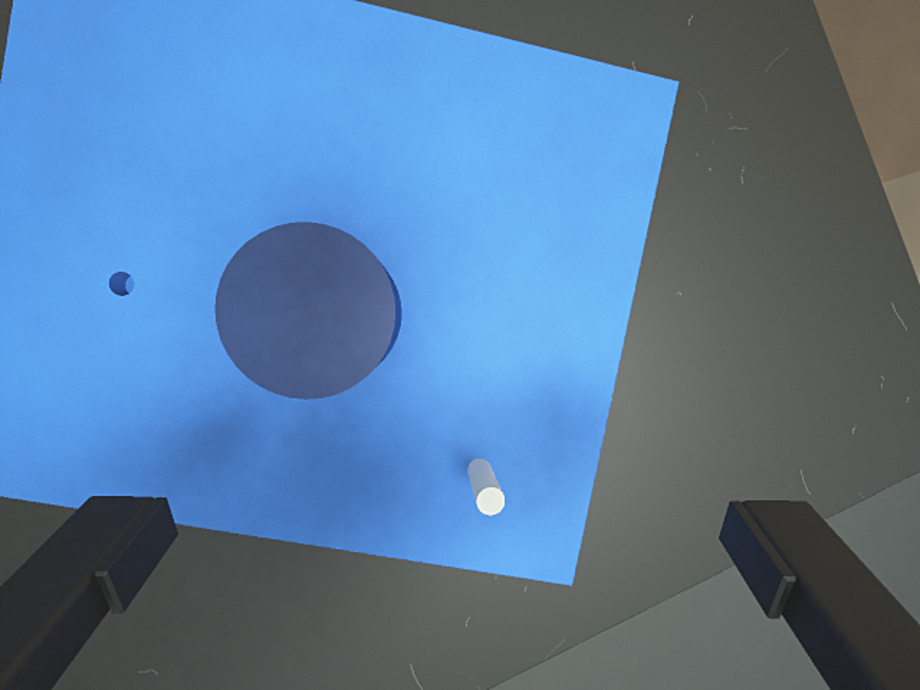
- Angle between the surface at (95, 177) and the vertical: 90 deg
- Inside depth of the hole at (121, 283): 0.008 m
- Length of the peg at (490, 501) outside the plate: 0.028 m
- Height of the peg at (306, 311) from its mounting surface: 0.035 m
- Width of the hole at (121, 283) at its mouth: 0.008 m
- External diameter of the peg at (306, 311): 0.045 m
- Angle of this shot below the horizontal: 85 deg
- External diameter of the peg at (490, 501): 0.008 m
